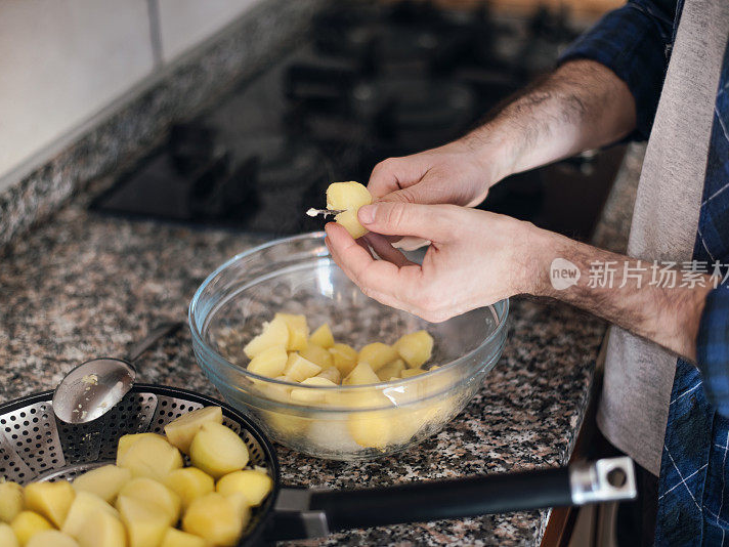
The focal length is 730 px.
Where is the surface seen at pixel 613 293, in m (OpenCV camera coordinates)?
(0.27, 0.02, 0.79)

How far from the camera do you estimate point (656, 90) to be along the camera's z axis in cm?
115

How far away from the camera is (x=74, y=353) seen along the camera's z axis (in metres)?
1.02

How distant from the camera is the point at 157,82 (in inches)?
63.7

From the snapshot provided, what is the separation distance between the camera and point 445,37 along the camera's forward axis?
206 centimetres

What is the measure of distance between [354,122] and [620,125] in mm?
679

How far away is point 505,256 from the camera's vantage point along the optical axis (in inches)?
30.7

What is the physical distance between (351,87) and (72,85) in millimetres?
681

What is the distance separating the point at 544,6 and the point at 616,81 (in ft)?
4.00

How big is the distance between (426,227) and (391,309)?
1.08 ft

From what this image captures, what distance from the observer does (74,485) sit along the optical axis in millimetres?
695

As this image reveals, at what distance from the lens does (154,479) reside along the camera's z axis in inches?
26.9

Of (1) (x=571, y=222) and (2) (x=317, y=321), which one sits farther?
(1) (x=571, y=222)

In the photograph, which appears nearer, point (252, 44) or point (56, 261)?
point (56, 261)

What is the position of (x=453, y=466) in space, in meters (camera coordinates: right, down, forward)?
(0.10, 0.22, 0.84)

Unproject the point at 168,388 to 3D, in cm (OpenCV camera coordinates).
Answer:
(-22, 13, 81)

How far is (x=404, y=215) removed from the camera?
768 mm

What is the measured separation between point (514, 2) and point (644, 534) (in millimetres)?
1767

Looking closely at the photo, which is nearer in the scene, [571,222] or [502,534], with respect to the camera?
[502,534]

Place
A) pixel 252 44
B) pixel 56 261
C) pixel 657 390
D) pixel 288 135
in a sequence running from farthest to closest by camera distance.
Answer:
pixel 252 44, pixel 288 135, pixel 56 261, pixel 657 390

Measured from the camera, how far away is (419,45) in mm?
1988

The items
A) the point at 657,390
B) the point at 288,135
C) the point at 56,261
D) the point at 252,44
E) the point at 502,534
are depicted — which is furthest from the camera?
the point at 252,44

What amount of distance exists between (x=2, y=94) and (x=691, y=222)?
1.05 metres
